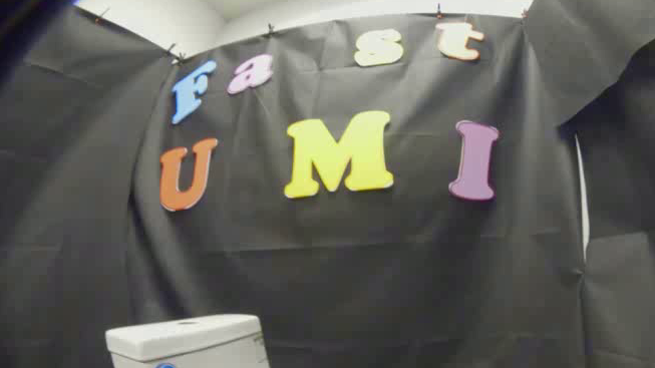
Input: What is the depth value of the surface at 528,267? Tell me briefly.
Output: Roughly 0.841 metres from the viewpoint.
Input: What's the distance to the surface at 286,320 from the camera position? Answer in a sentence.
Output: I'd say 1.076 metres.
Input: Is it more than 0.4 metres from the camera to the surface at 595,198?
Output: yes
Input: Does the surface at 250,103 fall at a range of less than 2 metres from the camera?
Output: yes
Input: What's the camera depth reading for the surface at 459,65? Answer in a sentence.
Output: It's roughly 1.137 metres from the lens.
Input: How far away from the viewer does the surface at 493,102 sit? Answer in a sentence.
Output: The camera is 1.035 metres from the surface at 493,102.
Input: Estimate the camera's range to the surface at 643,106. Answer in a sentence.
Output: The surface at 643,106 sits about 0.471 metres away.
